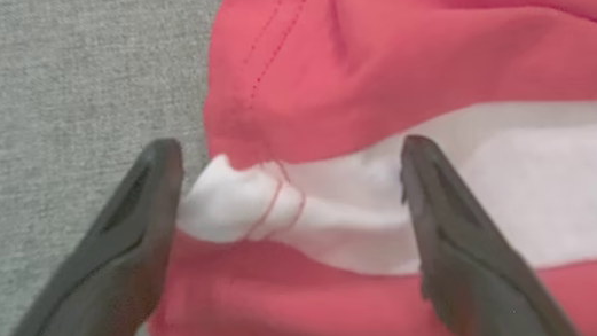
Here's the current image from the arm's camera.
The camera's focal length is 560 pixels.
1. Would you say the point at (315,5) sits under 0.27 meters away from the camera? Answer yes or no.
yes
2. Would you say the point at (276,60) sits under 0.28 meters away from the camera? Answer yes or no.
yes
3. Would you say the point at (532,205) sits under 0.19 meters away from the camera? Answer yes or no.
yes
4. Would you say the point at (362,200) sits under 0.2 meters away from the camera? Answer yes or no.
yes
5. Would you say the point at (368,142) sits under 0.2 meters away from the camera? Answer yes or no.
yes
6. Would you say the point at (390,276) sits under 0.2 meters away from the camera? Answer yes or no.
yes
